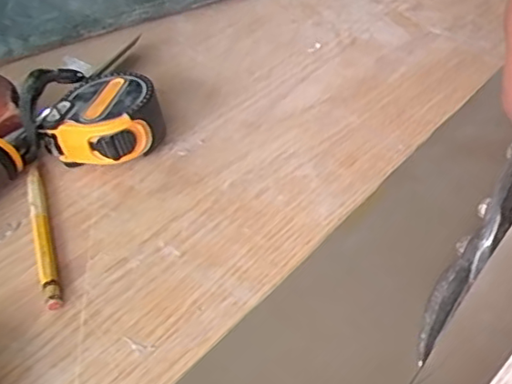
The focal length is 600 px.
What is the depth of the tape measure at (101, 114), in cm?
36.6
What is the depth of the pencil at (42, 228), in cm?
32.0
